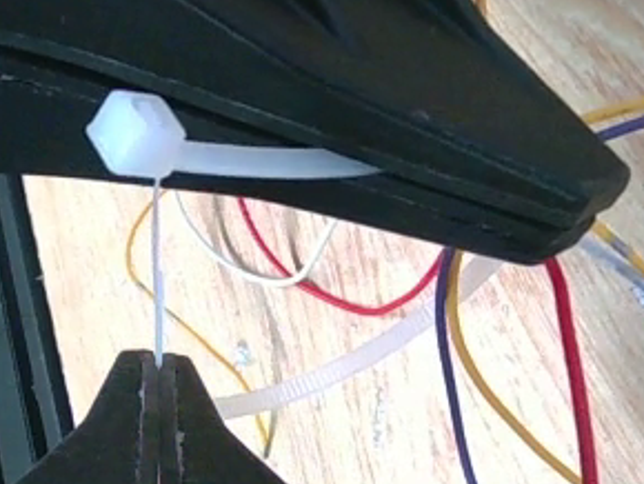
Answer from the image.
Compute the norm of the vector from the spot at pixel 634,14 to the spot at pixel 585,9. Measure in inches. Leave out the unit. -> 0.4
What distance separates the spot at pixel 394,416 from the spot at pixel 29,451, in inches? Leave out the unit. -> 6.0
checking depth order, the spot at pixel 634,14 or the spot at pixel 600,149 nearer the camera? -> spot at pixel 600,149
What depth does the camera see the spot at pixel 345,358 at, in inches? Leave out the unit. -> 8.9
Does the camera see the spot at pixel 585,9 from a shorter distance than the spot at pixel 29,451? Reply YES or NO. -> YES.
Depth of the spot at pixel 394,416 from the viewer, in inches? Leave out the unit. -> 8.7
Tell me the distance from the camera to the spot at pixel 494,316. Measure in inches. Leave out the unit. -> 8.3
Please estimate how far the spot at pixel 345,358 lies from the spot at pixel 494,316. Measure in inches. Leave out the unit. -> 1.6
